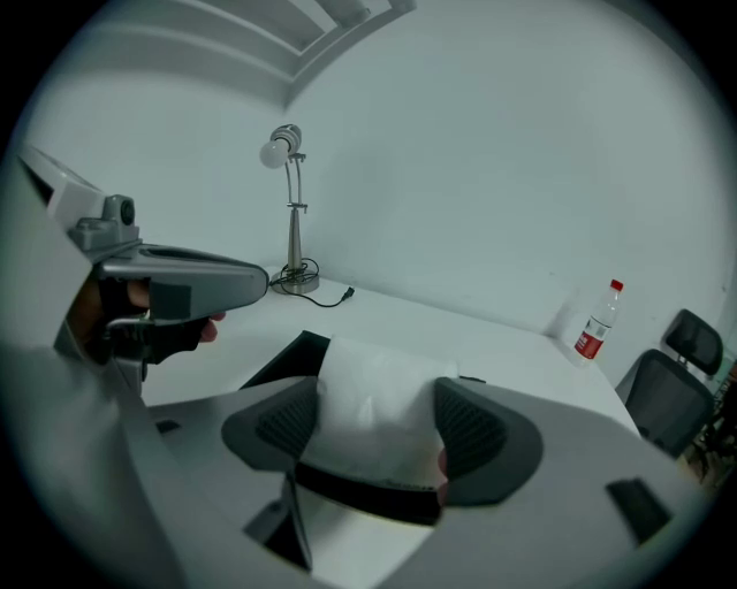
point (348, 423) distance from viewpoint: 8 centimeters
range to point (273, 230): 68 centimeters
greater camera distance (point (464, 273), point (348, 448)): point (464, 273)
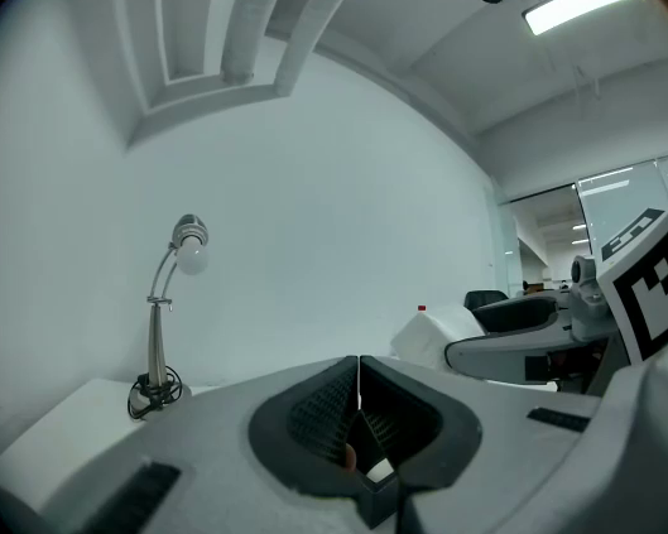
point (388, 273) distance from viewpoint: 80 centimeters
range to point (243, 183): 58 centimeters
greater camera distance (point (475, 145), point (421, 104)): point (475, 145)
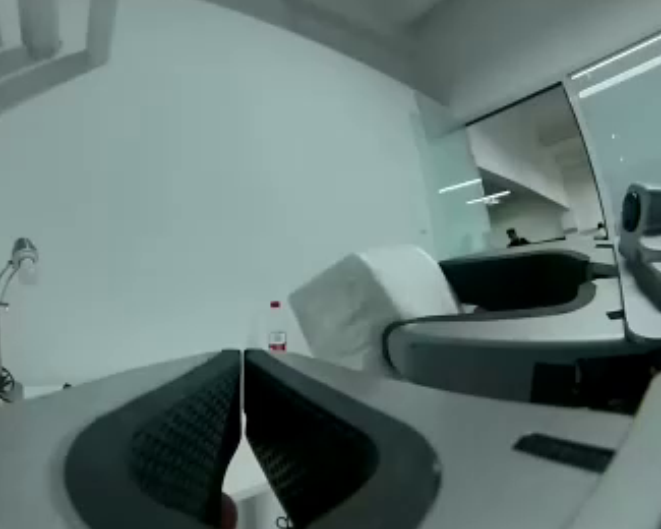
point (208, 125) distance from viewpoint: 103 centimeters
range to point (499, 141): 368 centimeters
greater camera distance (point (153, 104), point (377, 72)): point (377, 72)
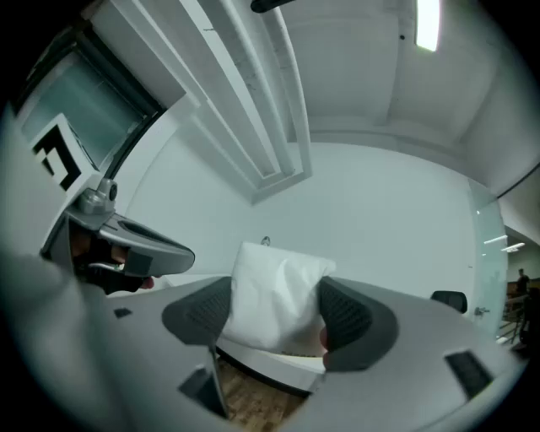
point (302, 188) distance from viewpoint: 119 centimeters
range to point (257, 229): 118 centimeters
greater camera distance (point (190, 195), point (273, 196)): point (273, 196)
